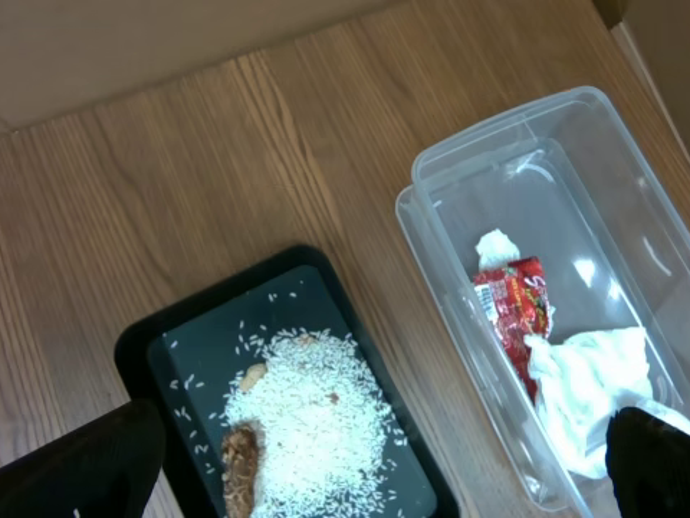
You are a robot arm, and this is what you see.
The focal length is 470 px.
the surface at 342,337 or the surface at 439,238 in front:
The surface at 439,238.
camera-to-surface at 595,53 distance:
20 in.
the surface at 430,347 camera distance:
17 in.
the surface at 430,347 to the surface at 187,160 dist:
11 in.
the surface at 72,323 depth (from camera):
17 in.
